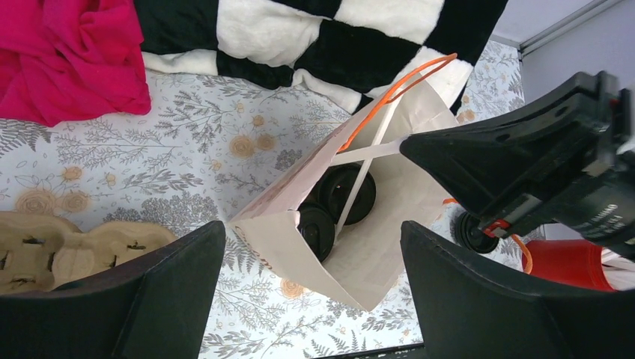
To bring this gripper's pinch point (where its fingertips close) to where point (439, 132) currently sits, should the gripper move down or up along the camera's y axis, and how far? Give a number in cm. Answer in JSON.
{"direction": "up", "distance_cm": 5.6}

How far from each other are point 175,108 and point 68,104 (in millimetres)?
134

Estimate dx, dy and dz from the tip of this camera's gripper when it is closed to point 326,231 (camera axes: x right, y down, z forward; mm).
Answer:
(12, 45, 276)

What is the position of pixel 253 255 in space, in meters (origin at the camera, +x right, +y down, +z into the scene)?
(-0.102, 0.113, 0.502)

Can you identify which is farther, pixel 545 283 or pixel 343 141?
pixel 343 141

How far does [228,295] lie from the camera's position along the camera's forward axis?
1.568ft

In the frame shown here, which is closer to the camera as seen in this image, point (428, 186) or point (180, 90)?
point (428, 186)

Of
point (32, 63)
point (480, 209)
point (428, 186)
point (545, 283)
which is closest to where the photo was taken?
point (545, 283)

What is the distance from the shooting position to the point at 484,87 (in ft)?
2.59

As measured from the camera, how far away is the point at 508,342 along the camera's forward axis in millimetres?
67

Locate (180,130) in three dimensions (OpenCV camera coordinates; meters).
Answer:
(-0.215, -0.081, 0.496)

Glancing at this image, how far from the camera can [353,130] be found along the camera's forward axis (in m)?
0.27

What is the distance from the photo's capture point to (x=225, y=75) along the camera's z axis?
0.54m

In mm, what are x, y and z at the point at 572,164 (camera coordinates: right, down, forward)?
(143, -10, 180)

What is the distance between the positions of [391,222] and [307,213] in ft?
0.34

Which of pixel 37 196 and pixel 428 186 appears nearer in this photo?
pixel 428 186

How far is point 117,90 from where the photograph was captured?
0.42 m

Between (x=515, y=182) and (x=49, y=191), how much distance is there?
525 millimetres

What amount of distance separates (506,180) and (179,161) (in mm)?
437

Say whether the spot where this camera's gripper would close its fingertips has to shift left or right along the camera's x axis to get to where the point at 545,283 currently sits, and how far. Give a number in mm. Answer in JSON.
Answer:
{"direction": "right", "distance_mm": 56}

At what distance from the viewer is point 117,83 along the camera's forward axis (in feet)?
1.36

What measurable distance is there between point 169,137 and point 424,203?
38.1cm

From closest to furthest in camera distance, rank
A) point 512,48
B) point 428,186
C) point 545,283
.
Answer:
point 545,283
point 428,186
point 512,48

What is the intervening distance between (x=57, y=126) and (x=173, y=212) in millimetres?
191

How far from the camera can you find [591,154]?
16.0 centimetres

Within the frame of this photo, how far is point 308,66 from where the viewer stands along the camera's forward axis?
1.745 ft

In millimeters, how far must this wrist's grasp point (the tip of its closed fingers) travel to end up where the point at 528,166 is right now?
139
